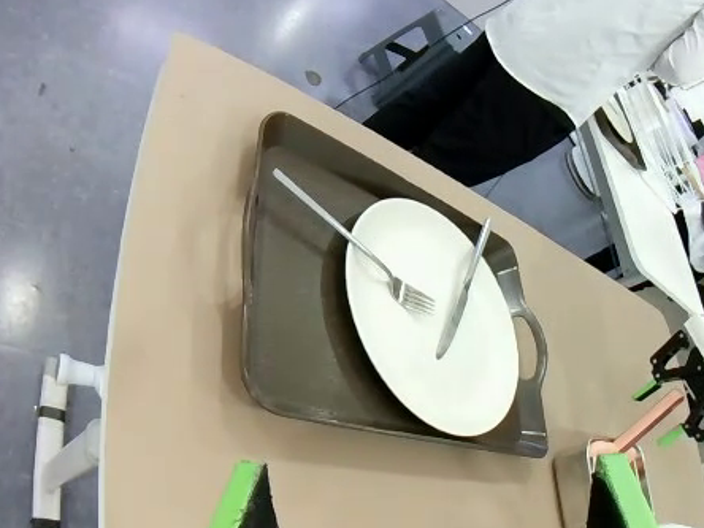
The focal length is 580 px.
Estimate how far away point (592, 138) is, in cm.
148.8
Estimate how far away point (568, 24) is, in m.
1.007
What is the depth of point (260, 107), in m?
0.522
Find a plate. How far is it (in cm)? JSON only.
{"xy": [462, 392], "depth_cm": 56.8}
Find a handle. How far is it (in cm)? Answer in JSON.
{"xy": [286, 181], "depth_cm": 48.1}
